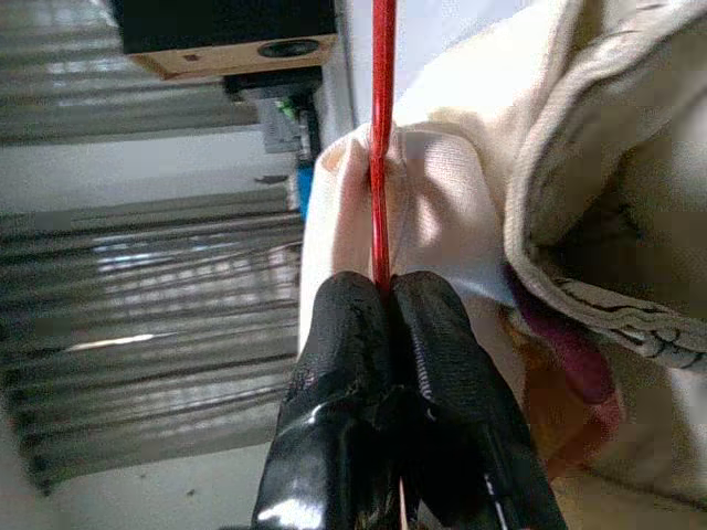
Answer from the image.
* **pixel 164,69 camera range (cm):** 82.9
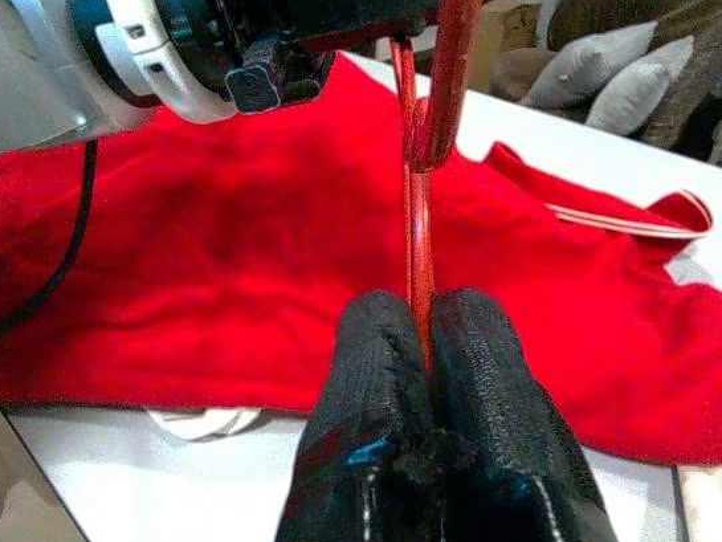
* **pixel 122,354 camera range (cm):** 27.0
